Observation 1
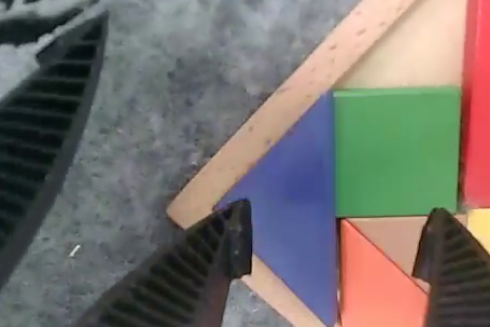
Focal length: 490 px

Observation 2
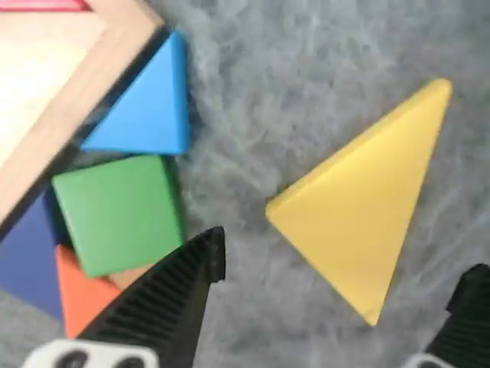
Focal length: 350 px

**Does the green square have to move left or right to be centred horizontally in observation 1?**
left

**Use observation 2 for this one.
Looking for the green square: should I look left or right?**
left

